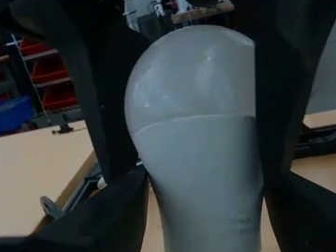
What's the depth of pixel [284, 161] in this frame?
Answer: Approx. 0.08 m.
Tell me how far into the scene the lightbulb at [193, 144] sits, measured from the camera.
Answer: Approx. 0.08 m.
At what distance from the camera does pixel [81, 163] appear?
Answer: Approx. 0.74 m.
